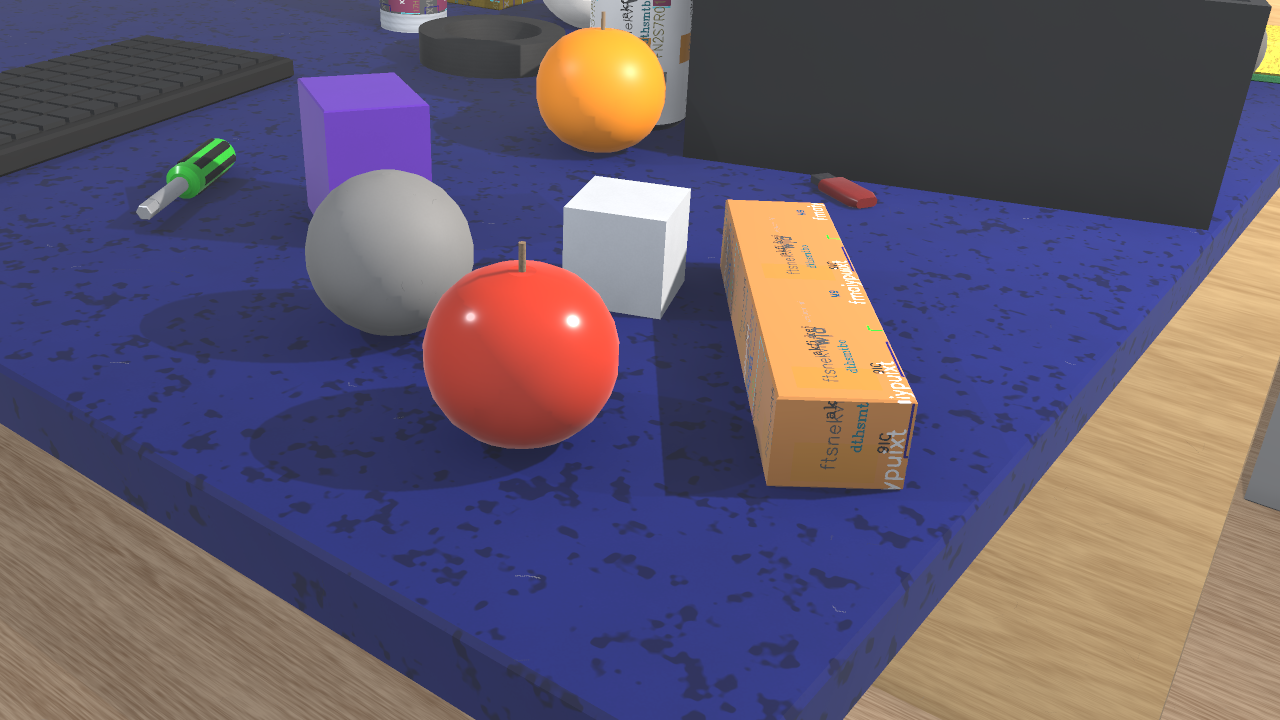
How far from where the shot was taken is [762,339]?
422 millimetres

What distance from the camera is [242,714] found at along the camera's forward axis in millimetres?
1532

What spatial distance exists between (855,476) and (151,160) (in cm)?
46.7

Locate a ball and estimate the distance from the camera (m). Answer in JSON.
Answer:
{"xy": [387, 251], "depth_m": 0.446}

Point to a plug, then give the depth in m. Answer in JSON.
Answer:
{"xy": [844, 190], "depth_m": 0.658}

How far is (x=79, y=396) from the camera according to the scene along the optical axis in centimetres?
43.1

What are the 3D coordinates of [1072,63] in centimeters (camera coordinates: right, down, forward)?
(23.2, -15.9, 63.4)

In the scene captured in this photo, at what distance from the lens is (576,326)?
0.384 metres

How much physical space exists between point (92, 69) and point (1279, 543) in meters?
1.948

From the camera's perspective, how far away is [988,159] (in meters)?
0.669

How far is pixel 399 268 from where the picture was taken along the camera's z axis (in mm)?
448

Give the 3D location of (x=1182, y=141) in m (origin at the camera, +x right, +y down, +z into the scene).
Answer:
(0.291, -0.117, 0.634)

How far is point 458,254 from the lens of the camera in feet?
1.521

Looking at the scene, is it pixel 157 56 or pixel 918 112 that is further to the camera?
pixel 157 56

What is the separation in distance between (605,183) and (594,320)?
0.512 ft

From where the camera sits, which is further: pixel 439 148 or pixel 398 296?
pixel 439 148

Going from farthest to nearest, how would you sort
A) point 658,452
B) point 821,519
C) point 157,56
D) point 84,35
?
point 84,35 > point 157,56 > point 658,452 > point 821,519

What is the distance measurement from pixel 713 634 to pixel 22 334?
31.4 centimetres

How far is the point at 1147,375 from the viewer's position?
4.124ft
